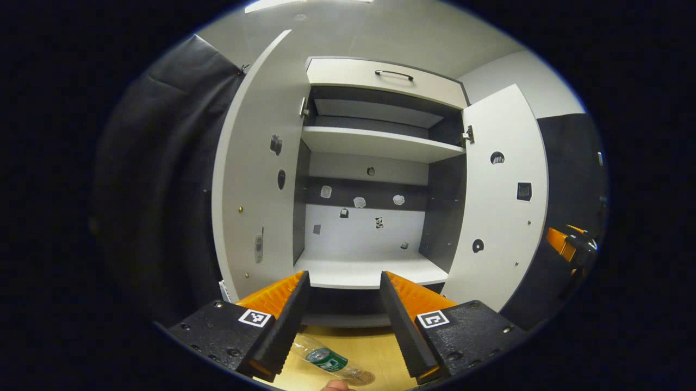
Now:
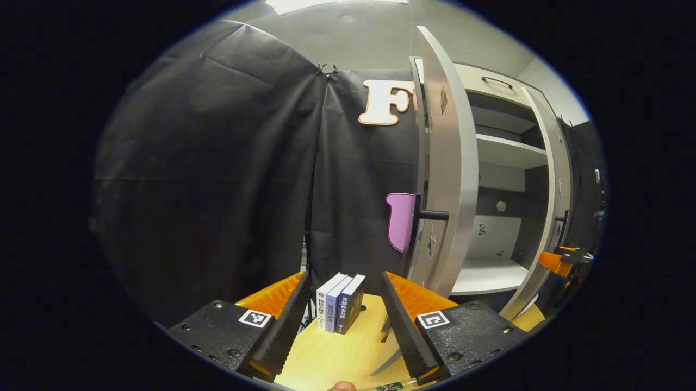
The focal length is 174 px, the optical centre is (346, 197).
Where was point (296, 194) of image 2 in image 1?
[200, 192]
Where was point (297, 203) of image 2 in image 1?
[202, 201]
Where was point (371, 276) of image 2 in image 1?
hidden
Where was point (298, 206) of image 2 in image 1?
[203, 203]
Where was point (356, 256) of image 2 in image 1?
hidden
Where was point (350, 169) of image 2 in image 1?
hidden
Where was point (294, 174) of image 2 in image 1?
[199, 173]
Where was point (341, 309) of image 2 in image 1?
hidden
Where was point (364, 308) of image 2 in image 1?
hidden
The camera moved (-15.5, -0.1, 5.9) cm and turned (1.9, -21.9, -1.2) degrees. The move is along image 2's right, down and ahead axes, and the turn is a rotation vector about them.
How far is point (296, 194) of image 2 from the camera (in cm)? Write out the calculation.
Match in image 1: (200, 192)
Lens distortion: too large to triangulate
Depth by eye ≈ 62.5 cm
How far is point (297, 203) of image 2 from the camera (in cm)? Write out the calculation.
Match in image 1: (202, 201)
Lens distortion: too large to triangulate
Depth by eye ≈ 63.2 cm
